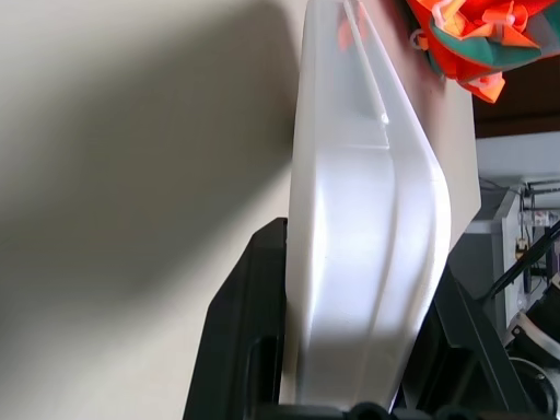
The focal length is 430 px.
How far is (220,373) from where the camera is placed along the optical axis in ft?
0.244

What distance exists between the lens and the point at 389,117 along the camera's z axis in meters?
0.090

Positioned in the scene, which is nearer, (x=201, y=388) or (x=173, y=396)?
(x=201, y=388)

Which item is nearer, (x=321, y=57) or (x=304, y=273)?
(x=304, y=273)

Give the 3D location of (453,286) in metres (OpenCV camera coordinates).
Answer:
(0.040, 0.017, 0.097)

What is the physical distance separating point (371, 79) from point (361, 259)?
4.9 centimetres

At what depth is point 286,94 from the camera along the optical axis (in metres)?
0.258

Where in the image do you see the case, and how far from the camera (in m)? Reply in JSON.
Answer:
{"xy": [359, 224], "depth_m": 0.076}

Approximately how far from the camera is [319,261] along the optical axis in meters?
0.077

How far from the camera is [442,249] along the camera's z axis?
77mm

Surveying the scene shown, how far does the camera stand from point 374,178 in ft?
0.254

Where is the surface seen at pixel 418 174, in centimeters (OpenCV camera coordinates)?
(2.5, -0.6, 7.8)

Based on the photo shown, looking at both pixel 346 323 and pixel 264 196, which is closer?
pixel 346 323

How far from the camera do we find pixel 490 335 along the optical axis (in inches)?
3.35

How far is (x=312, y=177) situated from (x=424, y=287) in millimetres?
30

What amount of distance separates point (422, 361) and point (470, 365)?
0.011m

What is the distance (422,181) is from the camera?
0.077 metres

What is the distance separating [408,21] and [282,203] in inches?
12.41
